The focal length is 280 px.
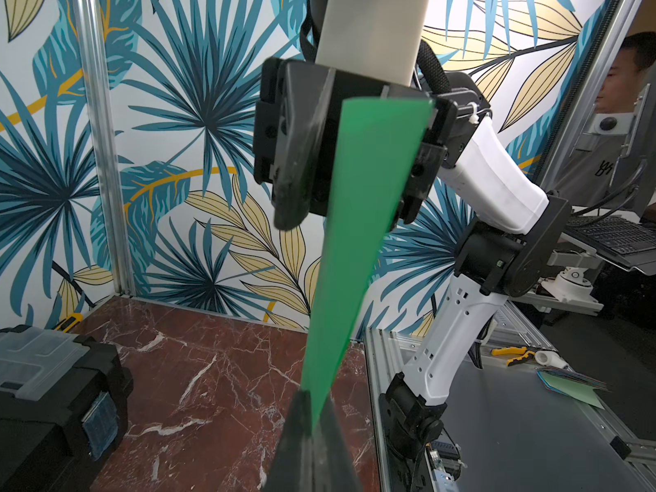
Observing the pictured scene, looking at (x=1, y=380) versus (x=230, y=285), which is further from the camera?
(x=230, y=285)

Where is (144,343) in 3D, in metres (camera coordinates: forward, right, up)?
(0.616, -0.431, -0.215)

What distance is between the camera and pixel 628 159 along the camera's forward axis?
59.8cm

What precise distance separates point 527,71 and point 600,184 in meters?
0.285

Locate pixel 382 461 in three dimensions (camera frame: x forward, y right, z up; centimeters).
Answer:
(50.1, 9.6, -36.1)

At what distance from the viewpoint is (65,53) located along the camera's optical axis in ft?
1.739

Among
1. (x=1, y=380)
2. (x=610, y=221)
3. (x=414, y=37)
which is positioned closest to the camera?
(x=414, y=37)

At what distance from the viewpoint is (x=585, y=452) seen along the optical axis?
1.982ft

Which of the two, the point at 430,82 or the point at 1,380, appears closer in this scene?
the point at 430,82

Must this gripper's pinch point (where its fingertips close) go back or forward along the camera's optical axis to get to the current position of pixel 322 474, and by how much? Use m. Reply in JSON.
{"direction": "back", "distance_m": 0.034}

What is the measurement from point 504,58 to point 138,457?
37.46 inches

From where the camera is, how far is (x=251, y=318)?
2.729 ft

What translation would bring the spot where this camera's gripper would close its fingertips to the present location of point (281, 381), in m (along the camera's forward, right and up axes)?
(0.512, -0.098, -0.232)

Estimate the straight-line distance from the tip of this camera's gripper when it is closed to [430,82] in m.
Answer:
0.219

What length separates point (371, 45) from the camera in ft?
0.436

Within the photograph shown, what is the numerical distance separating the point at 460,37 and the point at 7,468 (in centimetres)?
88.0

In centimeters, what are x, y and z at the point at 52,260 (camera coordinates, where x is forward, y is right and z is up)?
(57.2, -61.9, -3.1)

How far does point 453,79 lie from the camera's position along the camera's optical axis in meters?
0.224

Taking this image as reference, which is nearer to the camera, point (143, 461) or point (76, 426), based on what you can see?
point (76, 426)

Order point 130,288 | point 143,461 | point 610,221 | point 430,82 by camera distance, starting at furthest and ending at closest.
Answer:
1. point 130,288
2. point 610,221
3. point 143,461
4. point 430,82

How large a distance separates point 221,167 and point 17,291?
47.4 cm

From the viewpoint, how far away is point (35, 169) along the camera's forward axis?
0.511 meters

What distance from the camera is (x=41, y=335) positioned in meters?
0.368

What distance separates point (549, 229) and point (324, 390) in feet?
1.302

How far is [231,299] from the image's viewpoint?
2.667ft

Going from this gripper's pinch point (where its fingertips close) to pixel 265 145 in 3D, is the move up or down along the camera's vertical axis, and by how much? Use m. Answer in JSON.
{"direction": "up", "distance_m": 0.102}

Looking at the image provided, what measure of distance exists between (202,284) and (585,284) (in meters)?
1.410
